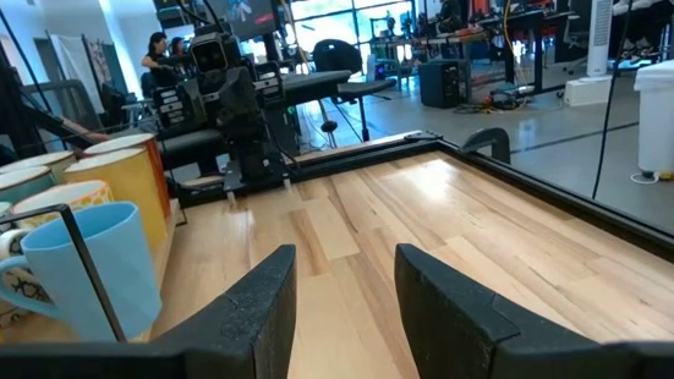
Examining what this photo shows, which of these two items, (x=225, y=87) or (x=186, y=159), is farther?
(x=186, y=159)

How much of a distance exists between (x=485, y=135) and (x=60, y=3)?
5.273 metres

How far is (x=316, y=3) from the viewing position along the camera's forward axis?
459.3 cm

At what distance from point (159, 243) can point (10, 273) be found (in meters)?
0.183

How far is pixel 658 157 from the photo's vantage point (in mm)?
2522

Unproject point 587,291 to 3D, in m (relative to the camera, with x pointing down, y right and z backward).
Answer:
(0.089, 0.219, -0.356)

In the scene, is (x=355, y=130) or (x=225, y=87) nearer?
(x=225, y=87)

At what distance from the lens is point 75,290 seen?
0.276 m

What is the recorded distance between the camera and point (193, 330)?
5.9 centimetres

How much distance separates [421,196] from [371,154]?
0.222m

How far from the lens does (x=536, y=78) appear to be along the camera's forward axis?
4699mm

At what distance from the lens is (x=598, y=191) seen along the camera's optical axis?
2.488 meters

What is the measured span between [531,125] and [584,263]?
4.023 meters

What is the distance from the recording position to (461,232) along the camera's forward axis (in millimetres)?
485

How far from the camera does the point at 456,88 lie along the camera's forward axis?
4.886 meters

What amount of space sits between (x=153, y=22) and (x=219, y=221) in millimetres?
4941

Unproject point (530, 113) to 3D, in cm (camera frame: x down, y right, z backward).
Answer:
(-82.9, 208.8, -440.2)

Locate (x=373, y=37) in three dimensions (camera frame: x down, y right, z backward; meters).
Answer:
(-1.833, 0.435, -4.808)

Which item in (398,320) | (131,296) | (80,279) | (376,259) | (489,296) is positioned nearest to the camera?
(489,296)

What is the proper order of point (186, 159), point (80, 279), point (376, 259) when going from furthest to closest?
point (186, 159) > point (376, 259) > point (80, 279)

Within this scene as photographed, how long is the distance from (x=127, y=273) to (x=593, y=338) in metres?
0.359

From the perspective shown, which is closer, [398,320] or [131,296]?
[131,296]

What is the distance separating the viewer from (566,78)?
16.155ft
